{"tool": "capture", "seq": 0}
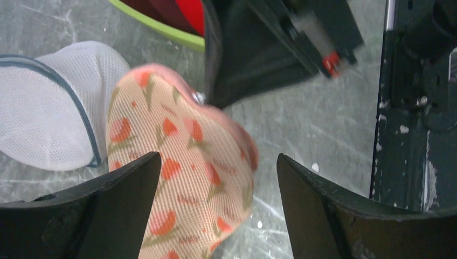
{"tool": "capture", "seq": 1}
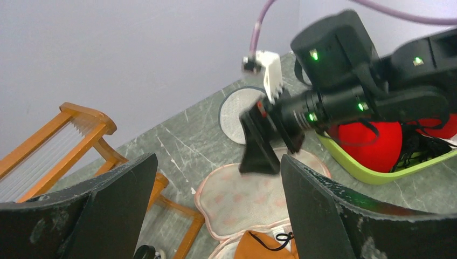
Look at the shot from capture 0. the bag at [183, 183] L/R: Left.
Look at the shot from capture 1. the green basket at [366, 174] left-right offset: Right 279 mm.
